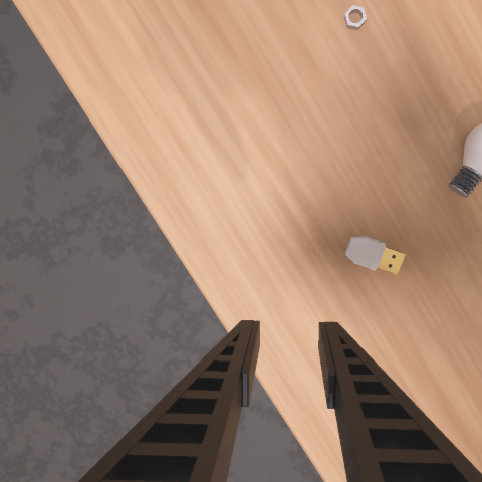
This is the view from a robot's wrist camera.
Question: Is the nut still farther away than 2 inches along the line the tool tip is pointing?
[A] Yes [B] No
Answer: A

Question: Relative to the gripper, where exactly is the spot at pixel x=72, y=85: left/right, above/below, ahead/behind?
[A] right by 4.7 inches; up by 4.0 inches; forward by 3.9 inches [B] right by 4.7 inches; down by 4.0 inches; forward by 3.9 inches [C] left by 4.7 inches; down by 4.0 inches; forward by 3.9 inches [D] left by 4.7 inches; up by 4.0 inches; forward by 3.9 inches
Answer: D

Question: Specify the displacement of the fingertips to the plug, resolved along the gripper's left-right, up-down and forward-back axes.
[A] right by 1.8 inches; up by 0.5 inches; forward by 3.2 inches [B] left by 1.8 inches; up by 0.5 inches; forward by 3.2 inches
Answer: A

Question: Up or down in my own frame, to aim at the spot at pixel x=329, y=481?
[A] up [B] down
Answer: B

